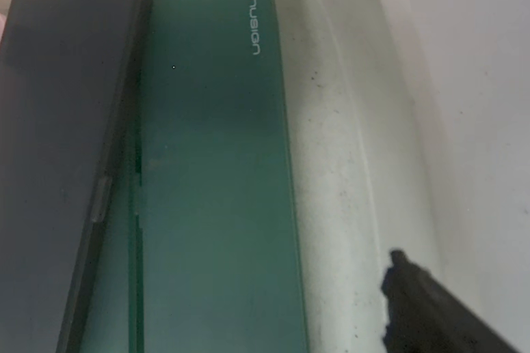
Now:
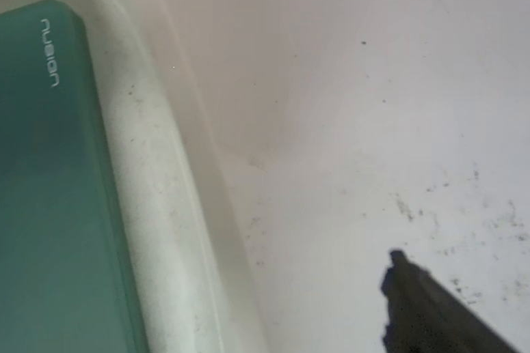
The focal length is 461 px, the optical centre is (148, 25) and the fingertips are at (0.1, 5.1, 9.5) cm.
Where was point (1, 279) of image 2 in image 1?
[187, 208]
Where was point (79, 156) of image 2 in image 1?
[269, 120]
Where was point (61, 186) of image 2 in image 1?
[250, 142]
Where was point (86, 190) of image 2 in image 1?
[272, 150]
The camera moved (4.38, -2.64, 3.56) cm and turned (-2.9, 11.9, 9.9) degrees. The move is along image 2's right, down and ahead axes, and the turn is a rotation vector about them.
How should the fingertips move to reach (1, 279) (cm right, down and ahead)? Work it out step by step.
Match in image 1: (187, 208)
Lens distortion: small
With the camera's turn undone = (187, 208) rotated by (2.9, -11.9, -9.9) degrees = (120, 180)
Parallax in x = 120 - 1 = 119 px
Pixels from centre = 120 - 148 = -28 px
Depth = (focal length × move right - pixels from centre × move ahead) / parallax = (461 × 4.38 - (-28) × 3.56) / 119 = (2019.18 - (-99.68)) / 119 = 2118.86 / 119 = 17.8 cm
Right of the camera ≈ -5.7 cm
Down from the camera ≈ 9.2 cm
Offset = (right, down, depth) - fingertips = (-5.7, 9.2, 17.8) - (0.1, 5.1, 9.5) = (-5.8, 4.1, 8.3) cm
Would the fingertips close on that exact spot? no
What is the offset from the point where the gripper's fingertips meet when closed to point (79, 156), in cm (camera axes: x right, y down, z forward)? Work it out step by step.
Match in image 1: (269, 120)
Lens distortion: small
With the camera's turn undone = (269, 120) rotated by (2.9, -11.9, -9.9) degrees = (182, 80)
Parallax in x = 182 - 79 = 103 px
Pixels from centre = 182 - 148 = 34 px
Depth = (focal length × move right - pixels from centre × move ahead) / parallax = (461 × 4.38 - 34 × 3.56) / 103 = (2019.18 - 121.04) / 103 = 1898.14 / 103 = 18.4 cm
Right of the camera ≈ -2.7 cm
Down from the camera ≈ 4.9 cm
Offset = (right, down, depth) - fingertips = (-2.7, 4.9, 18.4) - (0.1, 5.1, 9.5) = (-2.8, -0.2, 8.9) cm
Would the fingertips close on that exact spot? no
